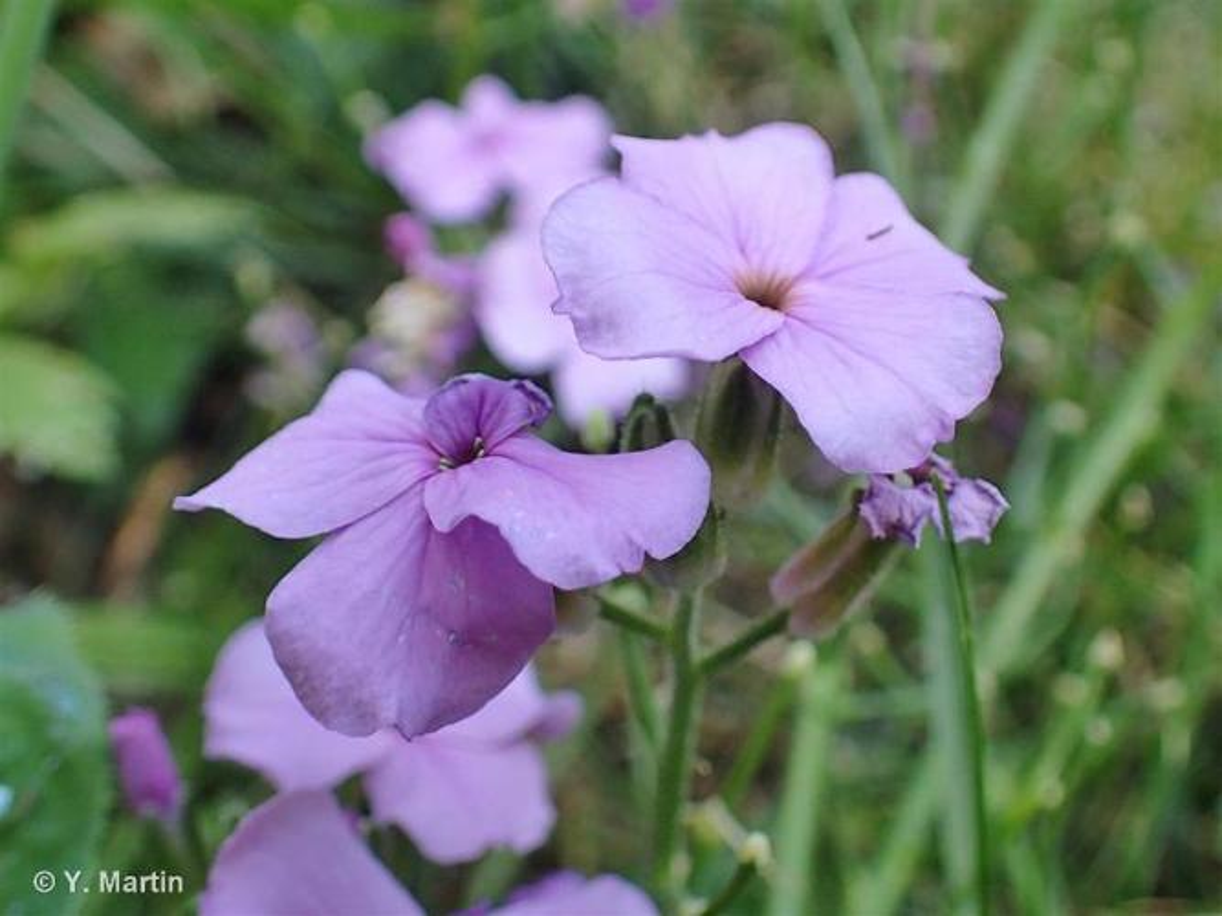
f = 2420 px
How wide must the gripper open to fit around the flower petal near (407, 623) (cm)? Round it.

~1 cm

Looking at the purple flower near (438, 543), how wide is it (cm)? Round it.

~2 cm

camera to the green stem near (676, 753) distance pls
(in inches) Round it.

~5 in

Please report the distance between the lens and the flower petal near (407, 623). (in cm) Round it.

~10 cm

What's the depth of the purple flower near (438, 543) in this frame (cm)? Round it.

~10 cm

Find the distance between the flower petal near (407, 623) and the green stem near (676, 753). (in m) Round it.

~0.02 m

